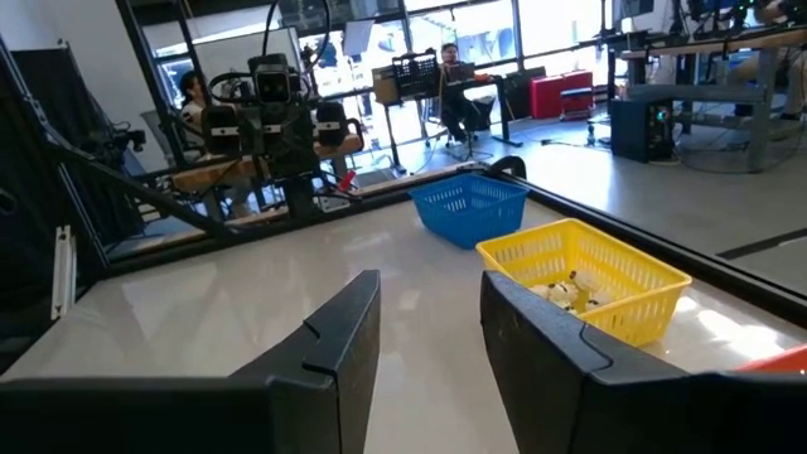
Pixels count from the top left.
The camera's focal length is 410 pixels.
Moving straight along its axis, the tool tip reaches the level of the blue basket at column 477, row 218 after 394 mm.
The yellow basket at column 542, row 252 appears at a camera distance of 423 mm.
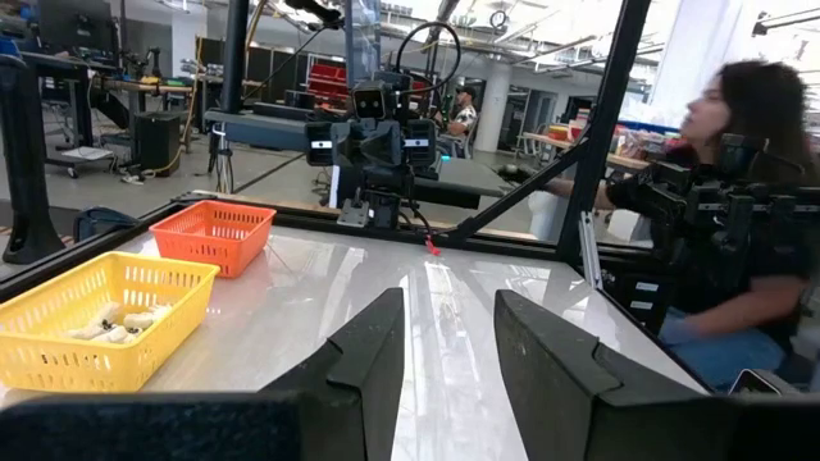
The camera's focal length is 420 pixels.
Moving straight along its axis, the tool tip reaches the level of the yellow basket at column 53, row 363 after 142 mm.
